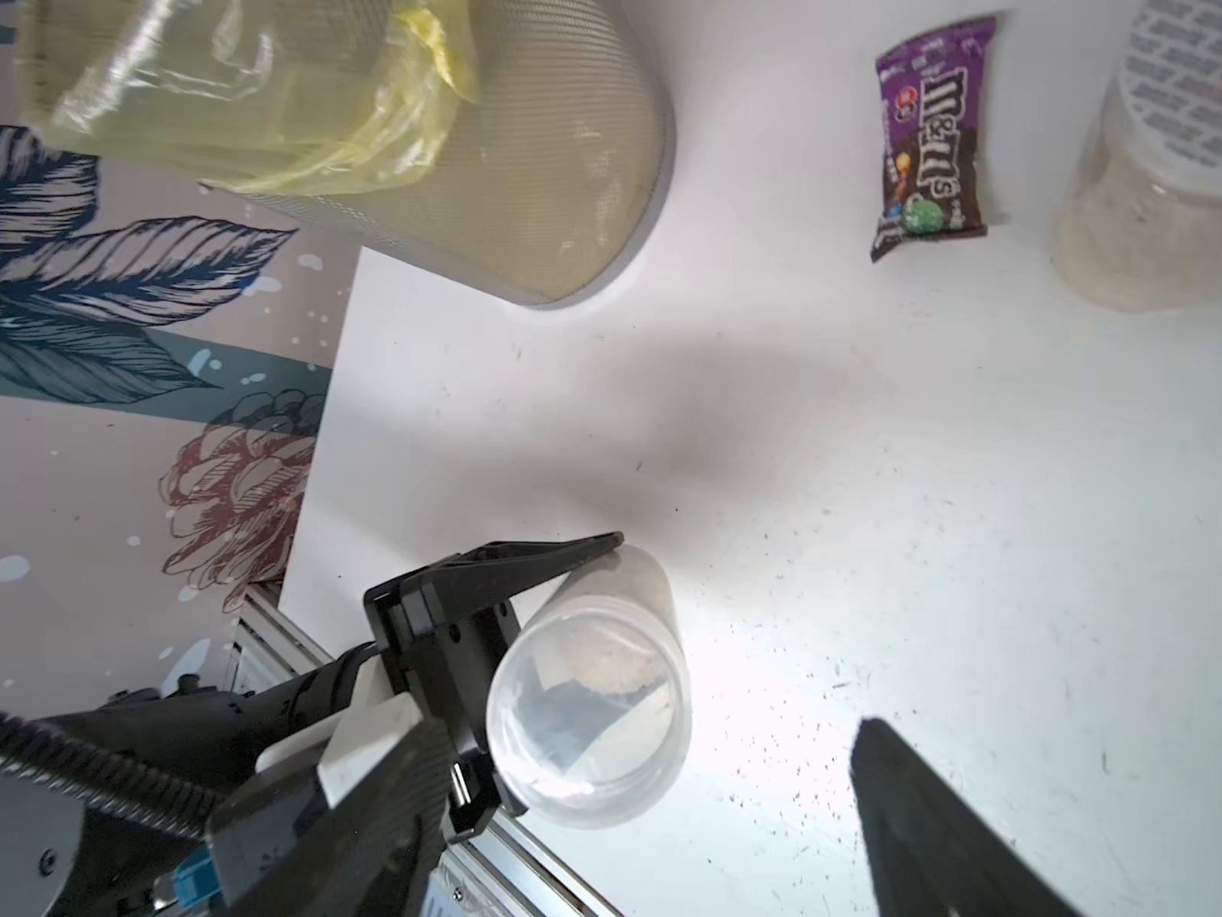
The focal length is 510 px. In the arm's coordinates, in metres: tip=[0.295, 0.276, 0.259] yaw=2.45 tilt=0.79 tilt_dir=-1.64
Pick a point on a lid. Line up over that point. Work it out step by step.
Lid: at (590, 682)
Where the gripper would land: (864, 603)
Error right in the picture ~ -0.041 m
Error up in the picture ~ -0.003 m
Picture right, in the arm's axes = (cos(yaw), sin(yaw)) = (cos(2.45), sin(2.45)) = (-0.770, 0.638)
Picture up, in the arm's axes = (-sin(yaw), cos(yaw)) = (-0.638, -0.770)
Move = error right * picture right + error up * picture up = -0.041 * (-0.770, 0.638) + (-0.003) * (-0.638, -0.770) = (0.033, -0.024) m
Goal = tip + move = (0.295, 0.276) + (0.033, -0.024) = (0.328, 0.252) m
Distance to move = sqrt(0.033**2 + (-0.024)**2) = 0.041 m
Already lined up (within 0.02 m)? 0.041 >= 0.02, so no
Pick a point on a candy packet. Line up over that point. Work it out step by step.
Candy packet: at (932, 71)
Where the gripper would land: (864, 603)
Error right in the picture ~ 0.056 m
Error up in the picture ~ 0.282 m
Picture right, in the arm's axes = (cos(yaw), sin(yaw)) = (cos(2.45), sin(2.45)) = (-0.770, 0.638)
Picture up, in the arm's axes = (-sin(yaw), cos(yaw)) = (-0.638, -0.770)
Move = error right * picture right + error up * picture up = 0.056 * (-0.770, 0.638) + 0.282 * (-0.638, -0.770) = (-0.223, -0.181) m
Goal = tip + move = (0.295, 0.276) + (-0.223, -0.181) = (0.072, 0.095) m
Distance to move = sqrt((-0.223)**2 + (-0.181)**2) = 0.287 m
Already lined up (within 0.02 m)? 0.287 >= 0.02, so no
